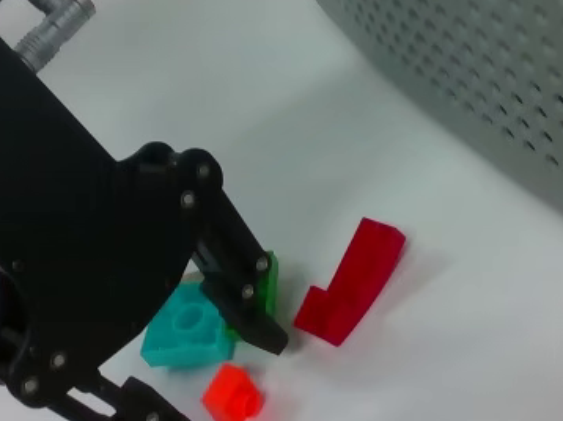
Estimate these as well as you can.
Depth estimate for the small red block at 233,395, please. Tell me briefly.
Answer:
The camera sees the small red block at 233,395 at a depth of 31.5cm.
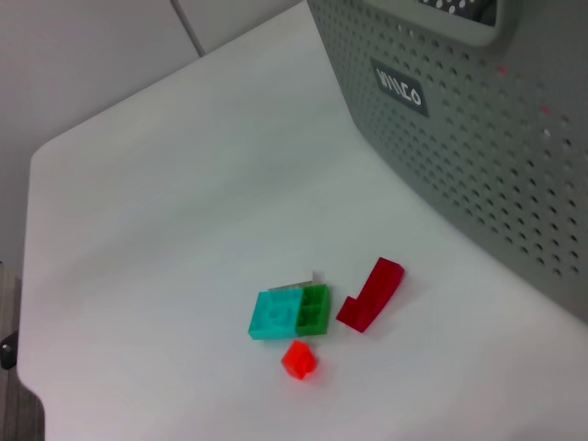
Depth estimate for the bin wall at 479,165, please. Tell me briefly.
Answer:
The camera sees the bin wall at 479,165 at a depth of 26.6cm.
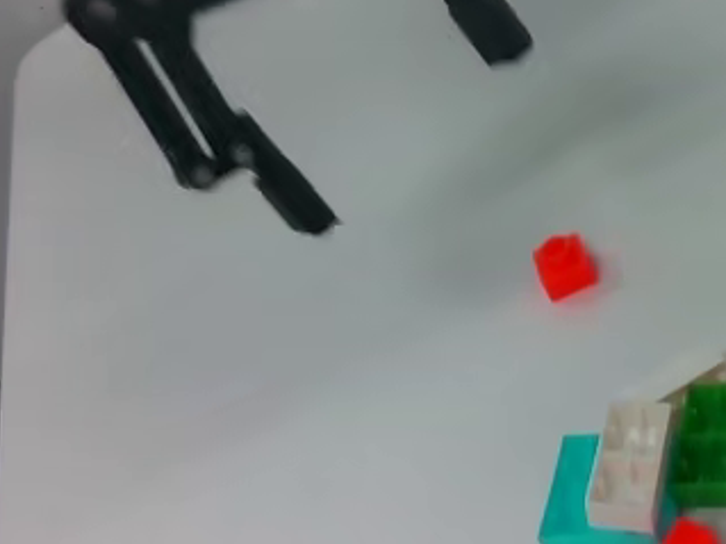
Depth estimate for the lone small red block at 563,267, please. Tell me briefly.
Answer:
The camera sees the lone small red block at 563,267 at a depth of 40.6cm.
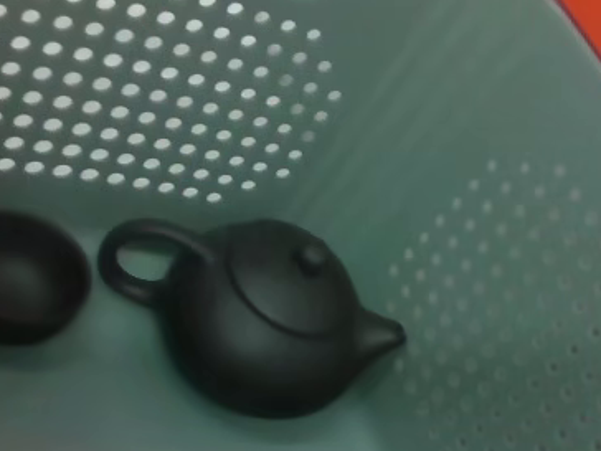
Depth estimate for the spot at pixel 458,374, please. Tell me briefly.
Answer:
The camera sees the spot at pixel 458,374 at a depth of 35.7cm.
